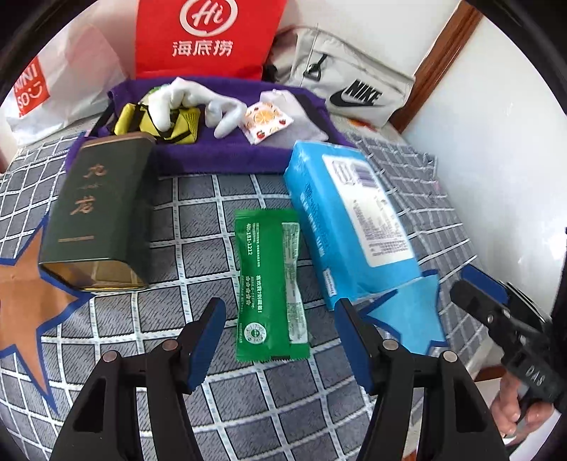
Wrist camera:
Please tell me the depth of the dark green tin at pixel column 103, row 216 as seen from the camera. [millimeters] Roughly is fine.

101 millimeters

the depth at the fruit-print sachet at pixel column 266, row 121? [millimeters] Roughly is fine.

252 millimeters

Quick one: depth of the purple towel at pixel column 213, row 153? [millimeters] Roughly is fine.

191 millimeters

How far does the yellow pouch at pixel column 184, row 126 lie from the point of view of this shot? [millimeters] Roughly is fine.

204 millimeters

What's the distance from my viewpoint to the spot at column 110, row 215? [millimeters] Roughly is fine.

104 millimeters

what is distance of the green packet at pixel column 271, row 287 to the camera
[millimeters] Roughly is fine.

162 millimeters

